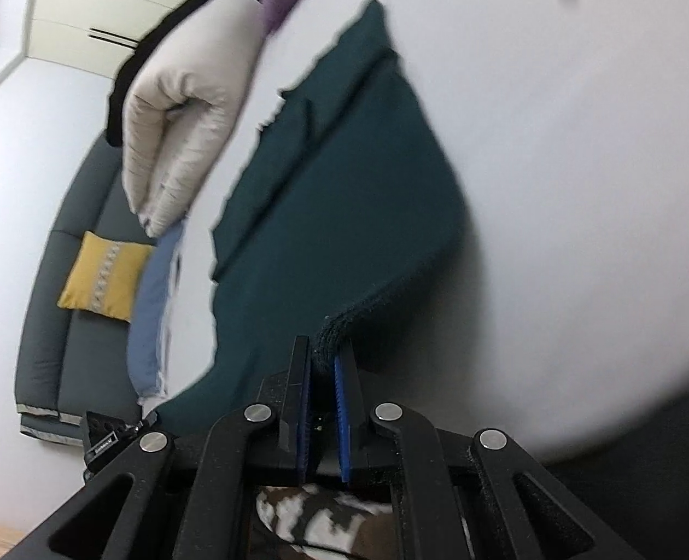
[request] The point at [543, 279] vs the point at [40, 222], which is nearer the lens?
(A) the point at [543, 279]
(B) the point at [40, 222]
[reply] A
[request] The point at [385, 466] vs the point at [477, 373], which is nearer the lens?
(A) the point at [477, 373]
(B) the point at [385, 466]
[reply] B
[request] The point at [114, 189] vs the point at [266, 413], which is nearer the lens?
(A) the point at [114, 189]
(B) the point at [266, 413]
[reply] B
[request] How far is the point at [74, 229] from me, looking through this camera?
(A) 57.7cm
(B) 90.5cm
(C) 141.8cm
(D) 36.8cm
[reply] C
